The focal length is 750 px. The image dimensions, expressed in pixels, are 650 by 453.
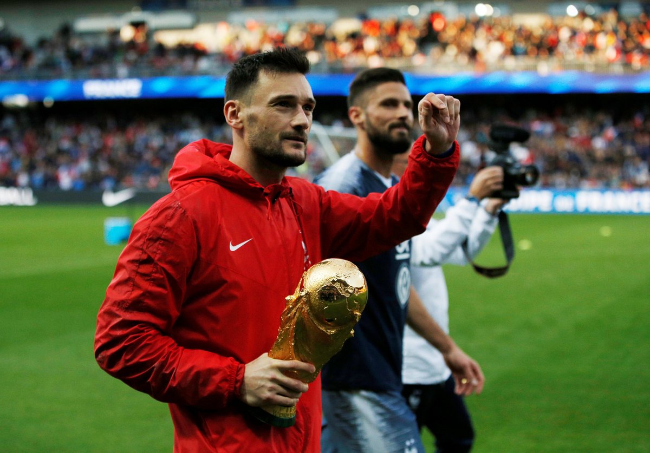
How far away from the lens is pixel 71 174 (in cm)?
3284

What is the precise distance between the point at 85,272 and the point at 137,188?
16.1 meters

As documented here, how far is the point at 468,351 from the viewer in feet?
25.1

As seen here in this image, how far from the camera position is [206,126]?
3606cm

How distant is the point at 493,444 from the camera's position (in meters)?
5.31

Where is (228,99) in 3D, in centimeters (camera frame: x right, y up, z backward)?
(-32, 42, -246)

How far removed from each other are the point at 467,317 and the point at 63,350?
4.70 metres

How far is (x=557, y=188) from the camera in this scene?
2414 cm

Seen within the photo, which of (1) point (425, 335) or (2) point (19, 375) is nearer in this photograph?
(1) point (425, 335)

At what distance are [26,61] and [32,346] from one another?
3411 cm

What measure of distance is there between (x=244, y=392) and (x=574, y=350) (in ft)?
20.7

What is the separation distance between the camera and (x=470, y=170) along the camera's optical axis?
91.1 ft

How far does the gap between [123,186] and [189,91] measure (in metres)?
6.05

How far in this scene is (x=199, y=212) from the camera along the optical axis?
2.16 metres

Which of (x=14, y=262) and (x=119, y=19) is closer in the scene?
(x=14, y=262)

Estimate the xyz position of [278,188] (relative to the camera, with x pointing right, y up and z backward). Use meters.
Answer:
(-0.15, 0.12, -2.38)

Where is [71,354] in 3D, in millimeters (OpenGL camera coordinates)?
(-2594, -1315, -7703)

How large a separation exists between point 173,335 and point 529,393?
4861mm

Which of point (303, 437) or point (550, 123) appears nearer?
point (303, 437)

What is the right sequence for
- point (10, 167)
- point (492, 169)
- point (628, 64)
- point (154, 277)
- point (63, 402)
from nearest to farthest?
1. point (154, 277)
2. point (492, 169)
3. point (63, 402)
4. point (628, 64)
5. point (10, 167)

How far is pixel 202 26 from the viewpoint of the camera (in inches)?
1560

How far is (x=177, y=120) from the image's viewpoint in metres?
36.8

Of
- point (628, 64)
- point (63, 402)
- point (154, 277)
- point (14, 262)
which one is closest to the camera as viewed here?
point (154, 277)
